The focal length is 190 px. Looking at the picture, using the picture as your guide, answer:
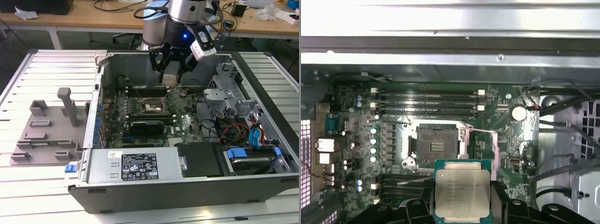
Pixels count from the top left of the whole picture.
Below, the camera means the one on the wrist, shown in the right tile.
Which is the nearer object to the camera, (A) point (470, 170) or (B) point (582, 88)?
(A) point (470, 170)

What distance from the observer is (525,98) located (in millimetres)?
271

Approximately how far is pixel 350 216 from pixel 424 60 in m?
0.287

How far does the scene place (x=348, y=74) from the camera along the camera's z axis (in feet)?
0.755

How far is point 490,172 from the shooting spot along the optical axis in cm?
14.9

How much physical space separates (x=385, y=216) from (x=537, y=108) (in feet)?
0.731

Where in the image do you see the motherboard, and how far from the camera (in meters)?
(500, 141), 0.273 meters

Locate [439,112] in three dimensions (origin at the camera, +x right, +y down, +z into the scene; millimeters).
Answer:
(-15, 0, 276)

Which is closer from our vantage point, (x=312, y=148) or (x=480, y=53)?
(x=480, y=53)

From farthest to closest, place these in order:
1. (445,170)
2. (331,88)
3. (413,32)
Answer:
1. (413,32)
2. (331,88)
3. (445,170)

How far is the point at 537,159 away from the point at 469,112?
4.64 inches

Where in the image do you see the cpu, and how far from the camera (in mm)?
[462, 192], 144 mm

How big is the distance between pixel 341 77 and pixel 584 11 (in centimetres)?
35.5

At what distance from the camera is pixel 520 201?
4.30 inches

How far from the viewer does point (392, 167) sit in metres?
0.282

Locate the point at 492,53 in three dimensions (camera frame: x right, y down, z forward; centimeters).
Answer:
(2.7, -3.8, 12.5)

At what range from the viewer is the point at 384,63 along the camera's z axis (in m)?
0.130

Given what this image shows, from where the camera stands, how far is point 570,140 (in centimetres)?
27.9

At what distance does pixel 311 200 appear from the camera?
10.00 inches
